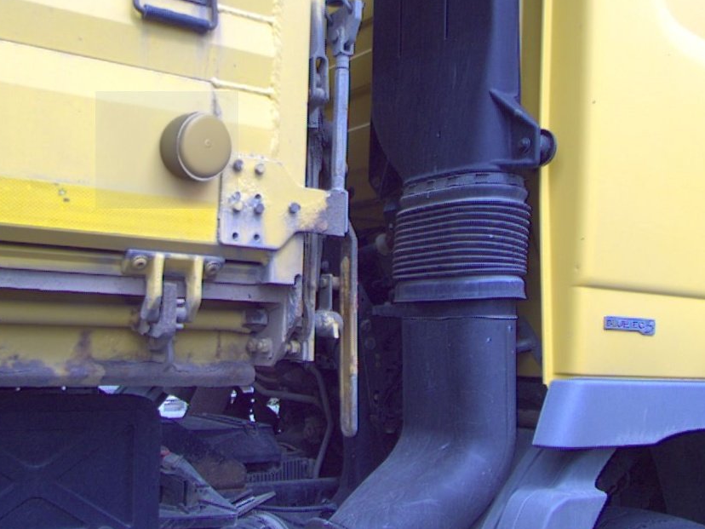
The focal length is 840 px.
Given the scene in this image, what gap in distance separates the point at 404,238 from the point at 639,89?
51cm

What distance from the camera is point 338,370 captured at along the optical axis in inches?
89.1

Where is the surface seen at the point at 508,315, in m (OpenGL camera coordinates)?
(0.32, -0.11, -1.82)

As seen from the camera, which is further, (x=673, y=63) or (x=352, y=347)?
(x=352, y=347)

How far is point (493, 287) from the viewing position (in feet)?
5.61

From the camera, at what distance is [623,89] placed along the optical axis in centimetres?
174

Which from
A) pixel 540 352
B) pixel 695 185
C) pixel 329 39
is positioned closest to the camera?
pixel 329 39

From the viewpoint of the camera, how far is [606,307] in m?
1.78

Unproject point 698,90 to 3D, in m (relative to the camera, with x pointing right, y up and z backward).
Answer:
(0.69, 0.33, -1.81)

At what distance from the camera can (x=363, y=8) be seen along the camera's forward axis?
118 centimetres

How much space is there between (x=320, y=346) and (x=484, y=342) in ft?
2.80

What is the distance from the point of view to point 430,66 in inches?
71.4

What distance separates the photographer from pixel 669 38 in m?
1.69

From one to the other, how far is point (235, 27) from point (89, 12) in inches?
8.5

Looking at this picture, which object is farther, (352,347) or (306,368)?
(306,368)

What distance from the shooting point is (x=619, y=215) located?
1.59 meters

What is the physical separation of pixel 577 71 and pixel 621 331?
500 millimetres

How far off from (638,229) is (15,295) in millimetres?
1164

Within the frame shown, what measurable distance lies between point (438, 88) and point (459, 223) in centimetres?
31

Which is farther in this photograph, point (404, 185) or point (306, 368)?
point (306, 368)

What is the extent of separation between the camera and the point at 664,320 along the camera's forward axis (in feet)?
5.49

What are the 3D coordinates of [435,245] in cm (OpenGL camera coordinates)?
(16, 3, -165)

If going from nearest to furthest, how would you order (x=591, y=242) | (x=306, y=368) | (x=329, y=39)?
(x=329, y=39) → (x=591, y=242) → (x=306, y=368)
